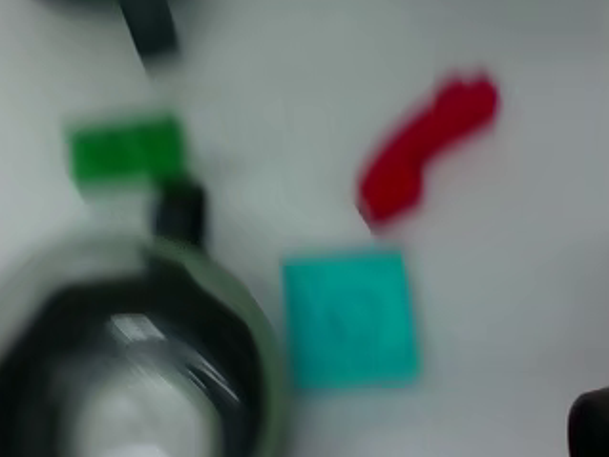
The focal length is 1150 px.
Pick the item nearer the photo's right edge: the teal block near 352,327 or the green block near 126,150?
The teal block
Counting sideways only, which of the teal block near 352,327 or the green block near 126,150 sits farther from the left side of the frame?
The teal block
